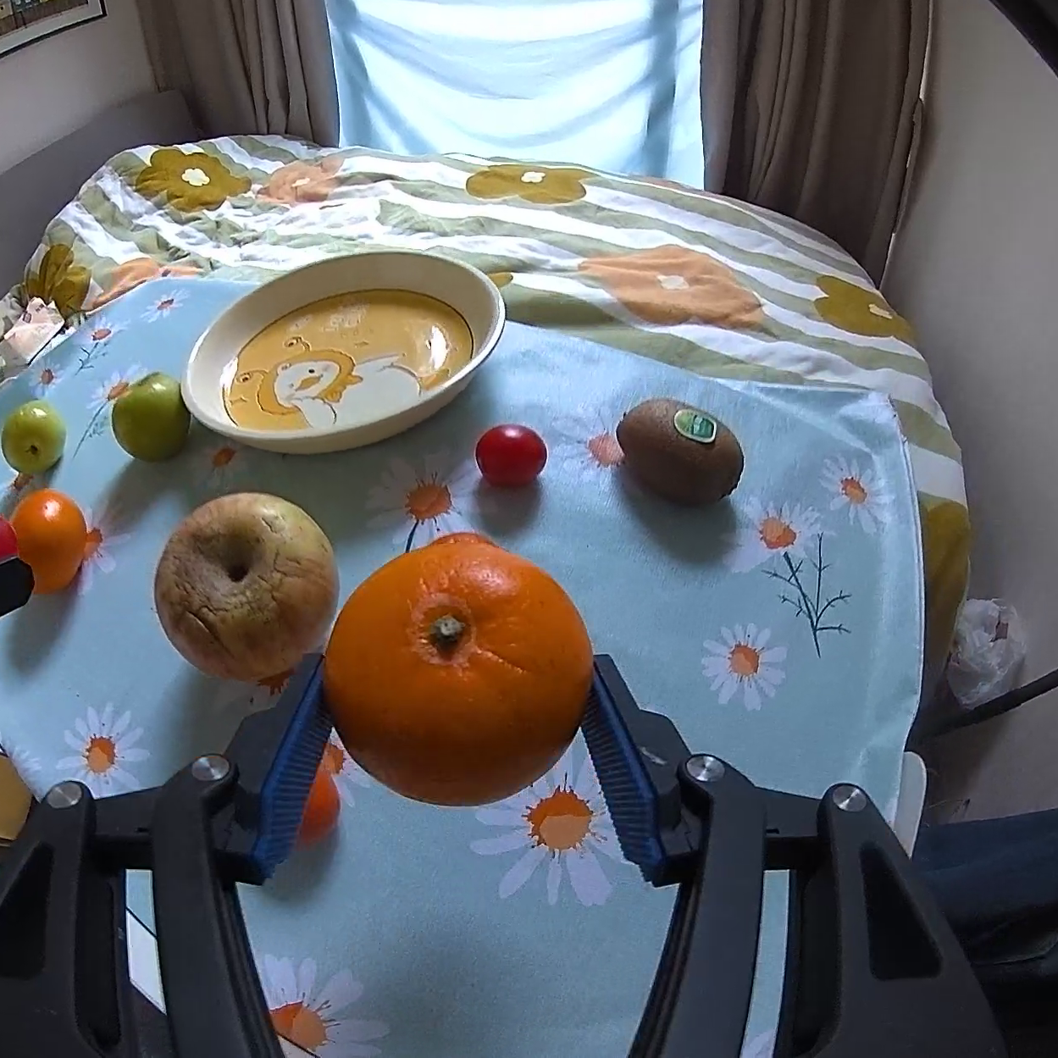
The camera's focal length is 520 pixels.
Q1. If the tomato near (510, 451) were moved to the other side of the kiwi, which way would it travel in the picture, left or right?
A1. Right.

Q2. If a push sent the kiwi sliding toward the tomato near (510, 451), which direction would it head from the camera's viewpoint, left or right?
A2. Left.

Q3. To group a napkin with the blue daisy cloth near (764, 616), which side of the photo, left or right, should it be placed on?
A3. Right.

